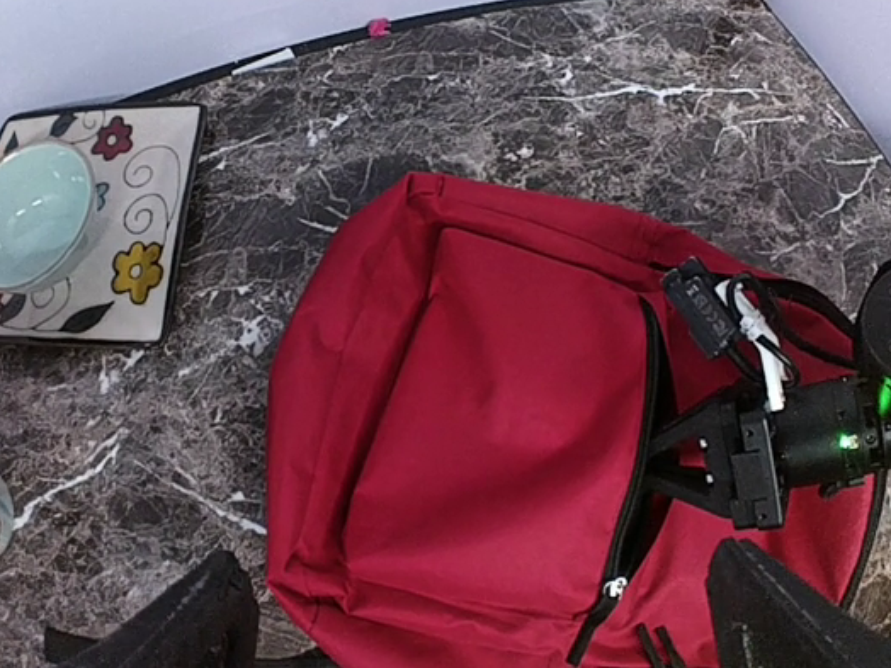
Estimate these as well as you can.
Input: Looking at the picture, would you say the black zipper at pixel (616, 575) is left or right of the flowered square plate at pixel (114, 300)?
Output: right
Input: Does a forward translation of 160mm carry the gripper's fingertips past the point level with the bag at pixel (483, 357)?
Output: no
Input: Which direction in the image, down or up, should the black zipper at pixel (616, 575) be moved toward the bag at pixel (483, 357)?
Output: up
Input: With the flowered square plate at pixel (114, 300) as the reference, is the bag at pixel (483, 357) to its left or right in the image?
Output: right
